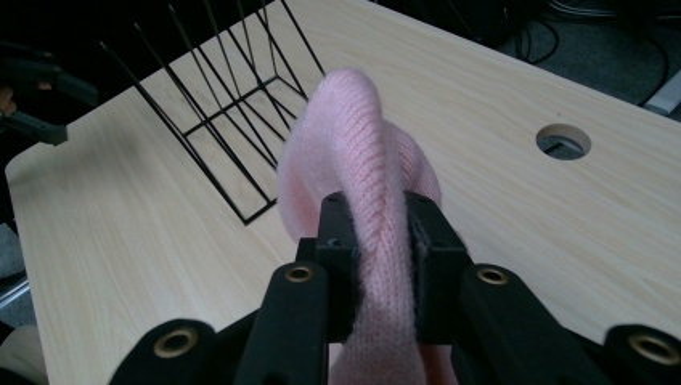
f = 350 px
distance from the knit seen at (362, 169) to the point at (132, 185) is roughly 44.1 centimetres
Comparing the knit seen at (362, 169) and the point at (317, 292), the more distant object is the knit seen at (362, 169).
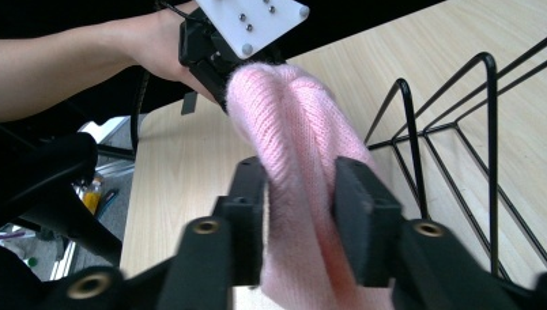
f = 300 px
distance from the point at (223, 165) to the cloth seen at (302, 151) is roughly 26.6 centimetres
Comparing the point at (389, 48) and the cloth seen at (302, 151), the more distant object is the point at (389, 48).
